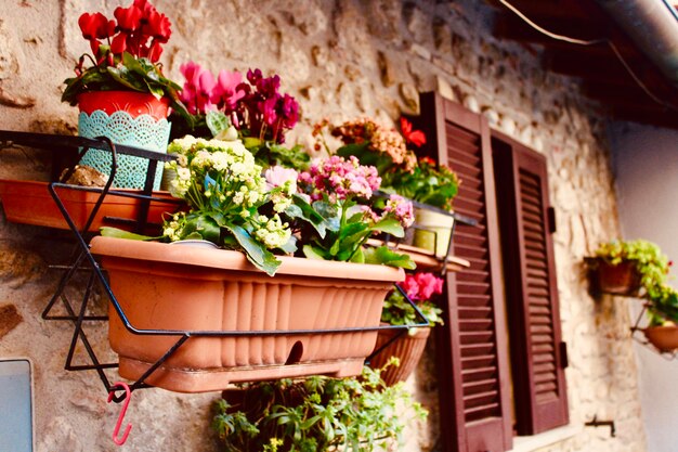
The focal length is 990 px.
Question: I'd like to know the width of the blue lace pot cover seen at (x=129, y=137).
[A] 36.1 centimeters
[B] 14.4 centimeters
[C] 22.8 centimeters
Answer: B

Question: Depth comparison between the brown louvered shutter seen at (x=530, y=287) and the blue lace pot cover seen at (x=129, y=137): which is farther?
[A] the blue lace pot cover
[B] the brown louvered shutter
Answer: B

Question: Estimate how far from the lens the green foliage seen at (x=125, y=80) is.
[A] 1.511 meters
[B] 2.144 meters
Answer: A

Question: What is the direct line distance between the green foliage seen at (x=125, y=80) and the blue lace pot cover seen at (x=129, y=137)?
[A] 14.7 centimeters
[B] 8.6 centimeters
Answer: B

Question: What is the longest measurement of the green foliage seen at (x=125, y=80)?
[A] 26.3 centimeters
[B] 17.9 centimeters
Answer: B

